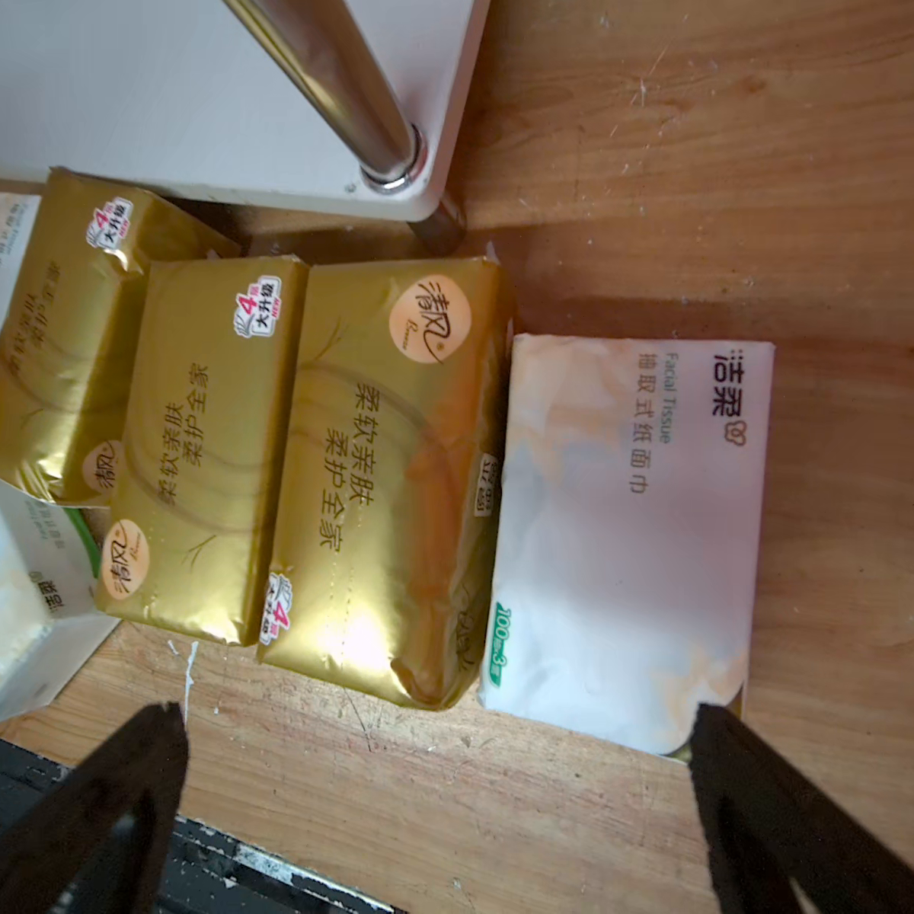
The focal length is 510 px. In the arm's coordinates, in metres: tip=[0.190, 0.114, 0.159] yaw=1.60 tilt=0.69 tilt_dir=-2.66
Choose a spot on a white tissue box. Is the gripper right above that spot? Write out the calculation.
White tissue box: pixel (639, 420)
Where the gripper would land: (534, 637)
Error right in the image ~ 0.038 m
Error up in the image ~ 0.071 m
Image right, in the arm's axes = (cos(yaw), sin(yaw)) = (cos(1.60), sin(1.60)) = (-0.029, 1.000)
Image up, in the arm's axes = (-sin(yaw), cos(yaw)) = (-1.000, -0.029)
Move = error right * image right + error up * image up = 0.038 * (-0.029, 1.000) + 0.071 * (-1.000, -0.029) = (-0.072, 0.036) m
Target = tip + move = (0.190, 0.114) + (-0.072, 0.036) = (0.118, 0.150) m
Distance to move = sqrt((-0.072)**2 + 0.036**2) = 0.080 m
Lined up (within 0.02 m)? 0.080 >= 0.02, so no
